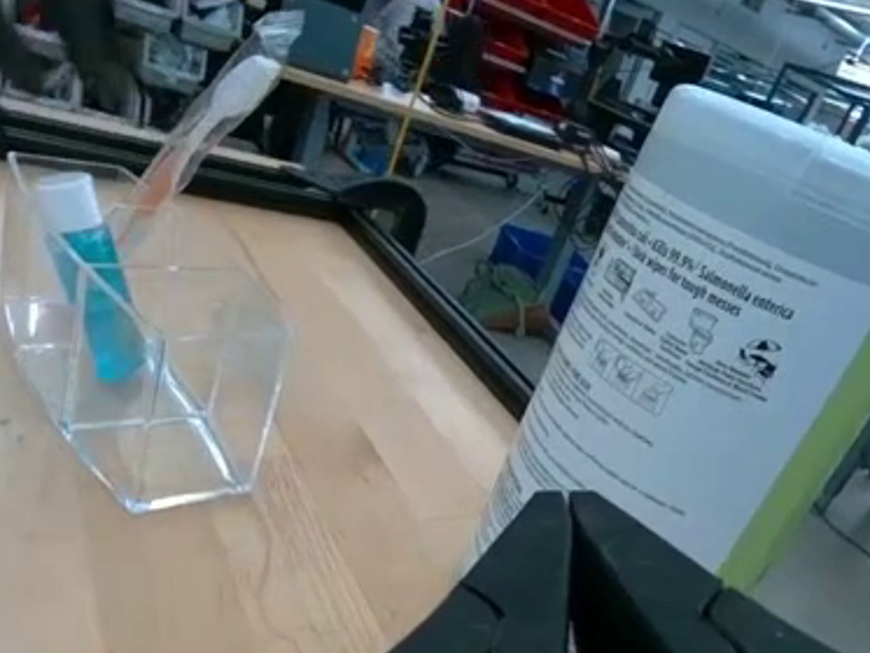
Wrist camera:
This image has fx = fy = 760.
Input: Turning the picture 90 degrees clockwise into portrait, which half would hold the small teal toothpaste tube at pixel <64, 190>, the bottom or top?
Output: Top
Input: Which half of the photo could you skip when looking for the small teal toothpaste tube at pixel <64, 190>, right or left?
Output: Right
